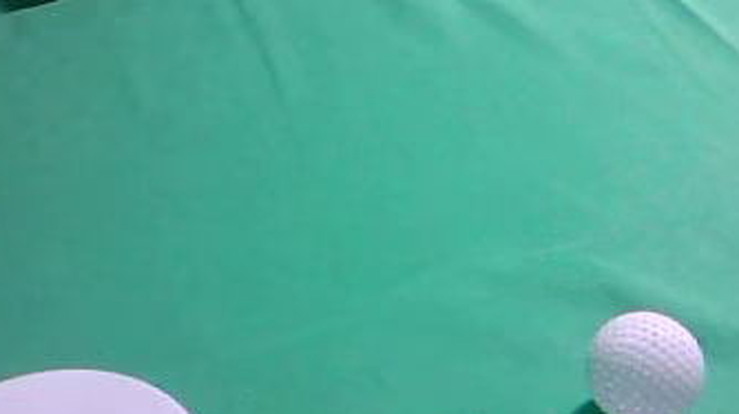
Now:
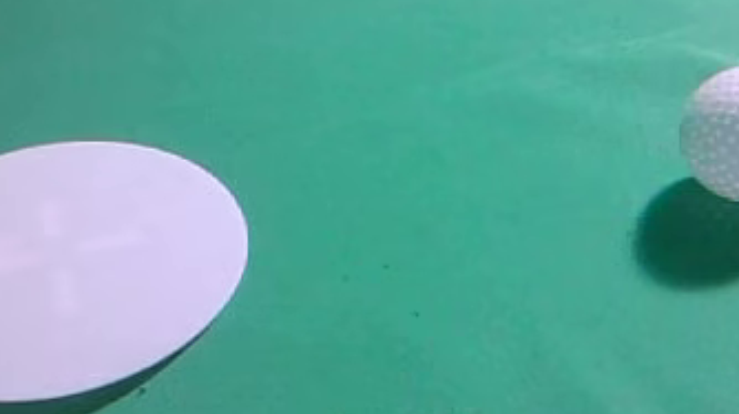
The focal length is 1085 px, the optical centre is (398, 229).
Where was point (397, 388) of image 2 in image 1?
out of view
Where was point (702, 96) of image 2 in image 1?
[602, 342]
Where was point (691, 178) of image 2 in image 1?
[596, 403]
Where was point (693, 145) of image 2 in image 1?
[597, 384]
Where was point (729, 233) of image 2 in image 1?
out of view
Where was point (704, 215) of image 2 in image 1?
out of view
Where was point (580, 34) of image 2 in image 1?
[498, 241]
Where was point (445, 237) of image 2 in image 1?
out of view
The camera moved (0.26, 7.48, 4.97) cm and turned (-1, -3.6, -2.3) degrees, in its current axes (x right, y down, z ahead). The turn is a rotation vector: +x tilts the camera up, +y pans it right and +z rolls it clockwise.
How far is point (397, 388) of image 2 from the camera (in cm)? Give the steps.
In image 1: out of view, so can't triangulate
Estimated depth ≈ 29.7 cm
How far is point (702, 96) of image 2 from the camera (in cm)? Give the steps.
In image 1: (602, 342)
Lens distortion: small
With the camera's turn undone = (602, 342) rotated by (1, 3.6, 2.3) degrees = (669, 334)
Parallax in y = 334 − 96 = 238 px
Pixels from centre = 334 − 229 = 105 px
Depth = (focal length × move down − pixels from centre × move ahead) ÷ parallax = (1085 × 7.48 − 105 × 4.97) ÷ 238 = (8115.8 − 521.85) ÷ 238 = 7593.95 ÷ 238 = 31.9 cm
